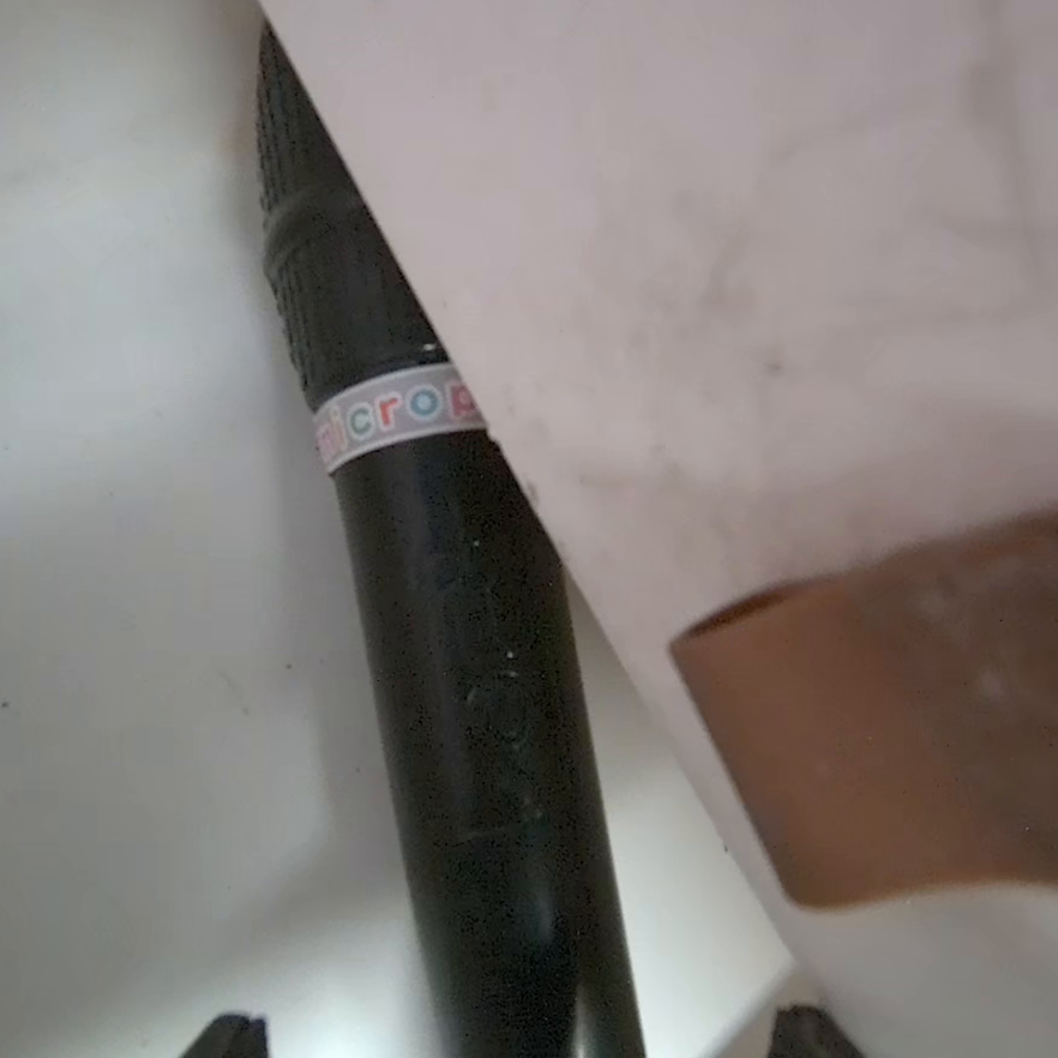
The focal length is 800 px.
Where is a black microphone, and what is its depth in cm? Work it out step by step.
Location: (464, 609)
Opposite edges: (377, 697), (574, 656)
Size in the image = sqrt((574 - 377)^2 + (697 - 656)^2) = 201 px
Actual size ≈ 2.9 cm
Distance from the camera = focal length * actual size / size in the image = 800 * 2.9 / 201 = 11.5 cm
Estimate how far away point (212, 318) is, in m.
0.143
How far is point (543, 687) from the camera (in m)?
0.116
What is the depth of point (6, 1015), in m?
0.122
